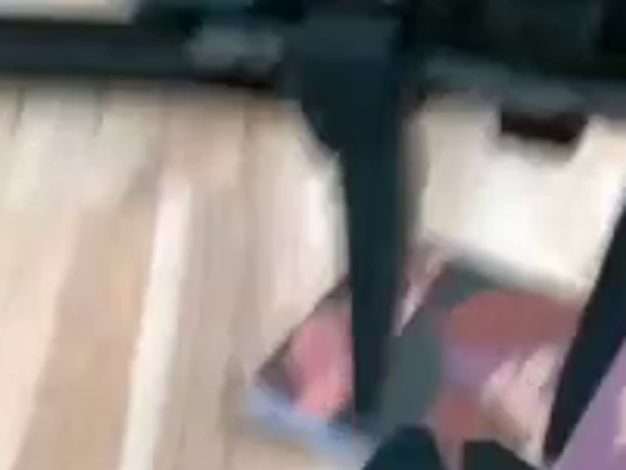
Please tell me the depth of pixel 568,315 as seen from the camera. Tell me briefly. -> The z-distance from the camera to pixel 568,315 is 20.8in.
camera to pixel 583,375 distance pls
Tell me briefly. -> The depth of pixel 583,375 is 7.6in.
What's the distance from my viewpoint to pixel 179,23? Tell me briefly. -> Pixel 179,23 is at a depth of 9.3in.
